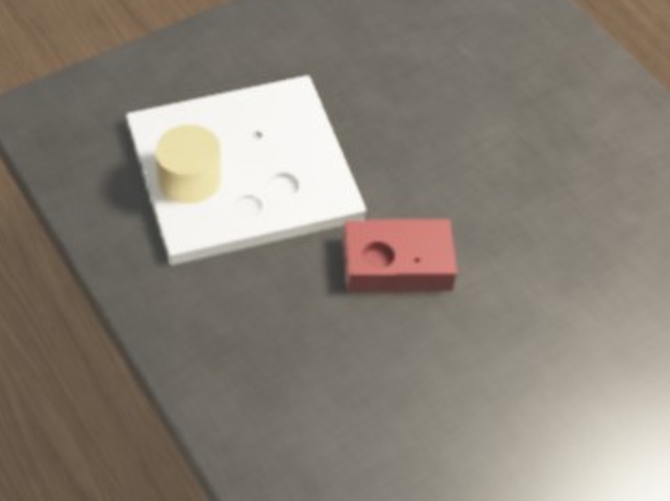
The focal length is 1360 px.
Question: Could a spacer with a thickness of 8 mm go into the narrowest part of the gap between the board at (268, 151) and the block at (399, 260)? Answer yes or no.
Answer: Yes.

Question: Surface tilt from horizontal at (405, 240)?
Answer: Around 0 degrees.

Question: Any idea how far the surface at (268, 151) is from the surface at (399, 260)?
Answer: Around 162 mm.

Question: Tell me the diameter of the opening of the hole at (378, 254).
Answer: Around 27 mm.

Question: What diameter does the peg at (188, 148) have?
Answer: Around 55 mm.

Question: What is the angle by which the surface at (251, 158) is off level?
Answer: Around 0 degrees.

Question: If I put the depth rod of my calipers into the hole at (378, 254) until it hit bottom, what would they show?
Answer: Around 12 mm.

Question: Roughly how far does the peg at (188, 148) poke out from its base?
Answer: Around 40 mm.

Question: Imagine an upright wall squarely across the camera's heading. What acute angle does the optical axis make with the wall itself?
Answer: Around 35 degrees.

